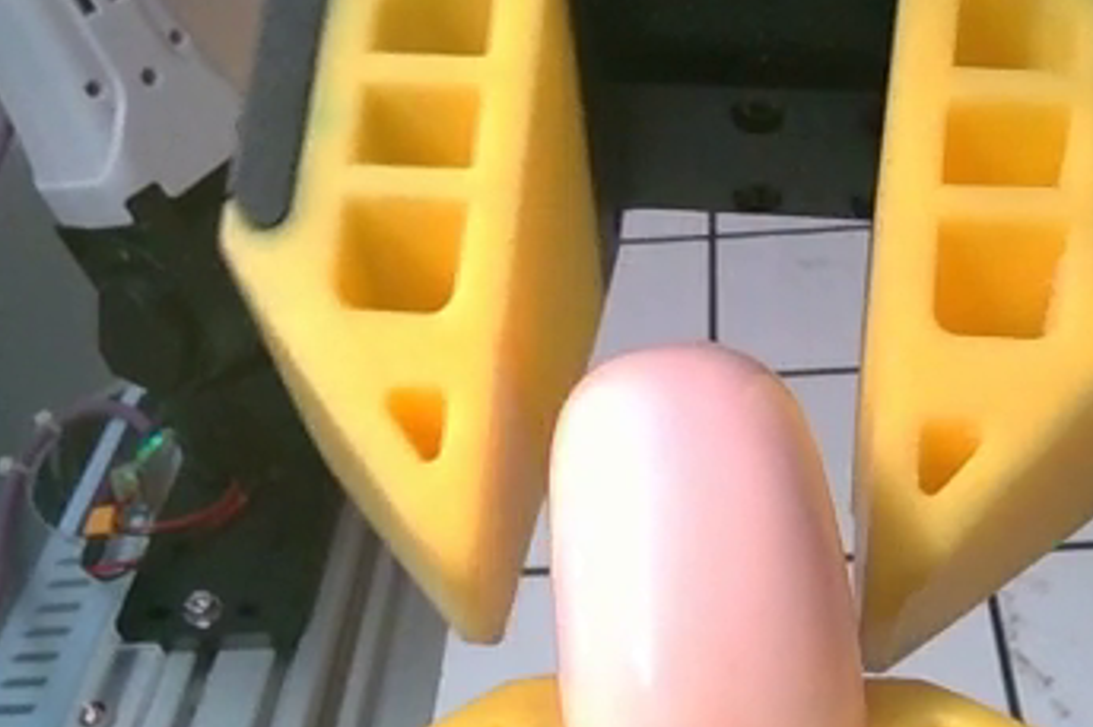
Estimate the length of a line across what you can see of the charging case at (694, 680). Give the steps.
True size ≈ 1.9 cm
Edge pixels: (560, 696), (860, 661)
Apparent size = √((860 − 560)² + (696 − 661)²) = 302 px
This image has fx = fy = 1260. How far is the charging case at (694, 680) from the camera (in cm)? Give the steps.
Depth = focal length × true size ÷ apparent size = 1260 × 1.9 ÷ 302 = 7.9 cm
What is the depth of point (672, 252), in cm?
61.7
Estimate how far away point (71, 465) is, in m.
0.54
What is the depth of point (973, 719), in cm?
8.2
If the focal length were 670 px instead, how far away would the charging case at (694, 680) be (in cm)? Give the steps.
Depth = focal length × true size ÷ apparent size = 670 × 1.9 ÷ 302 = 4.2 cm
